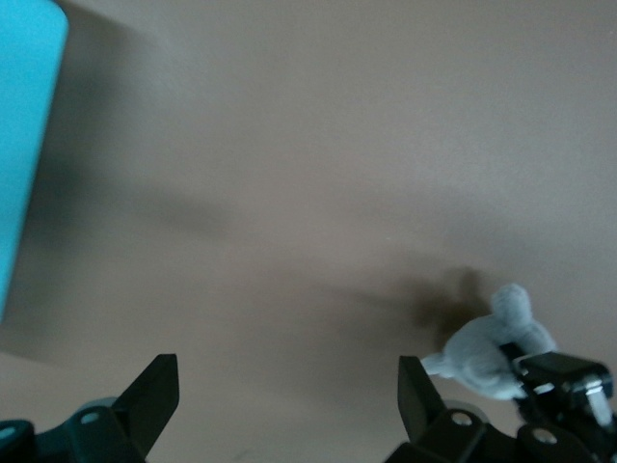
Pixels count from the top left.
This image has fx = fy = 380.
In the image, to move the blue container near <33, 24> to the pale grey plush toy near <472, 359>, is the direction down or up? down
Is the blue container near <33, 24> to the left or right of the gripper in the image? left
The pale grey plush toy near <472, 359> is fixed in place; which horizontal direction should the blue container near <33, 24> be shifted to reach it? right
